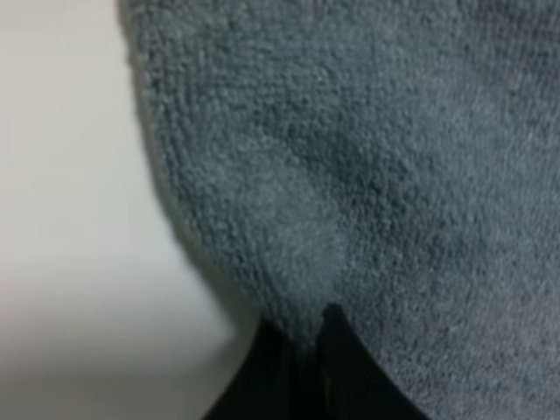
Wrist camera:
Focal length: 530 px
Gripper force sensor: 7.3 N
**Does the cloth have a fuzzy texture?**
Yes, it does.

**How far does the towel at (394, 157) lie from the point of view of this shot? Measure in cm. A rough figure will do. Spell it out.**
eleven centimetres

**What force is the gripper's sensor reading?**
7.3 N

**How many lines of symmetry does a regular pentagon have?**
A regular pentagon has five lines of symmetry.

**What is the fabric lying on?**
A pale, smooth surface.

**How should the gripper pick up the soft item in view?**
Pinch a fold or edge and lift slowly.

